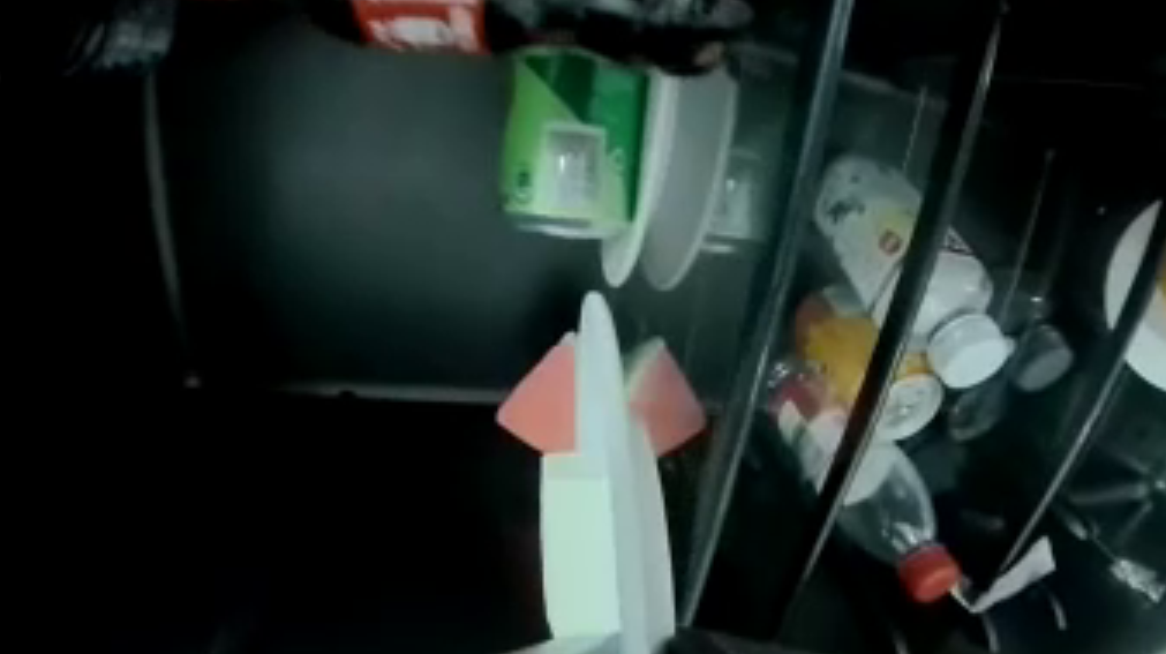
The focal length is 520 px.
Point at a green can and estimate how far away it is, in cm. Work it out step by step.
Pixel: (576, 109)
Endpoints: (507, 137), (638, 151)
Apparent span = sqrt((638 - 507)^2 + (151 - 137)^2) = 132 px
Actual span: about 5.7 cm
Depth = focal length * actual span / apparent span = 520 * 5.7 / 132 = 22.5 cm
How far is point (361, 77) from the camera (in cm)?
27.0
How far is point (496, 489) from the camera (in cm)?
30.6
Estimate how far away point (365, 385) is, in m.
0.36
